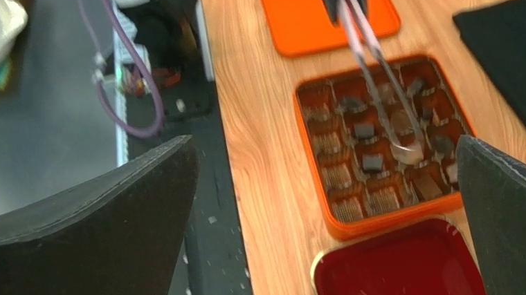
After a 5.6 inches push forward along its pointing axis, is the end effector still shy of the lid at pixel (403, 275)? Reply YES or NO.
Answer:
NO
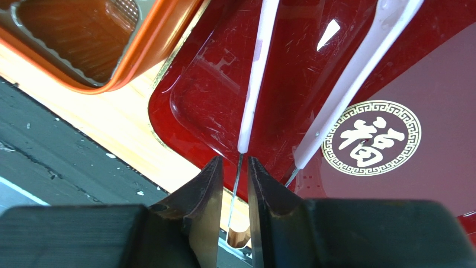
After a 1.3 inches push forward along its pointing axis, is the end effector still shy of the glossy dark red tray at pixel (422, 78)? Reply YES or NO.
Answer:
NO
